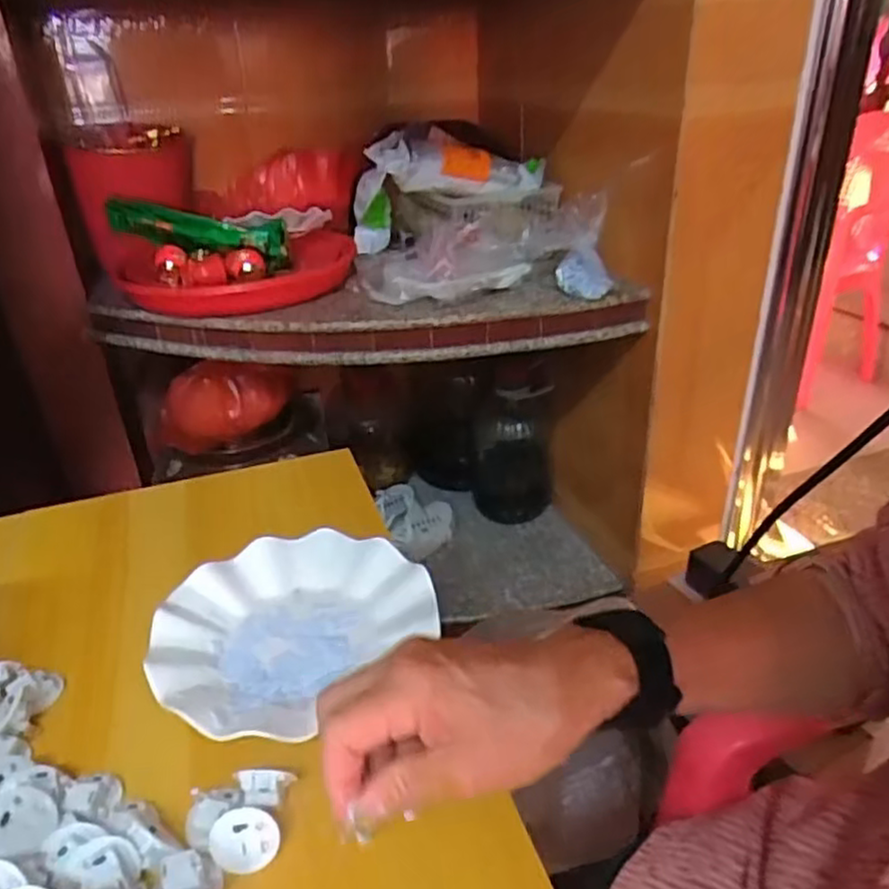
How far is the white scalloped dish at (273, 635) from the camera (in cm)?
48.1
